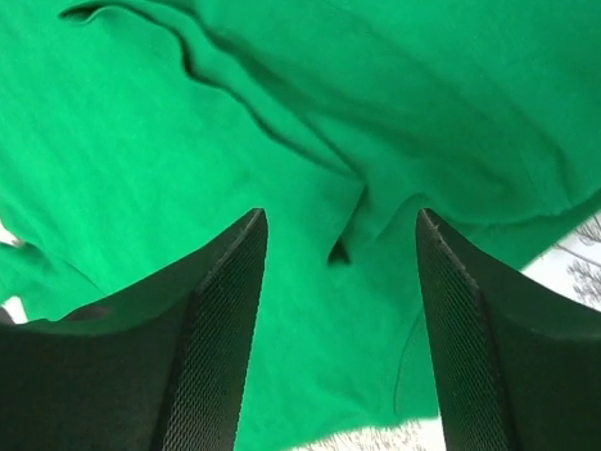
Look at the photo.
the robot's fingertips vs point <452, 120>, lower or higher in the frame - Lower.
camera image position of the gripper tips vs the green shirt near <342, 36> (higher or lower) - Lower.
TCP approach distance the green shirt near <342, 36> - 7.1 cm.
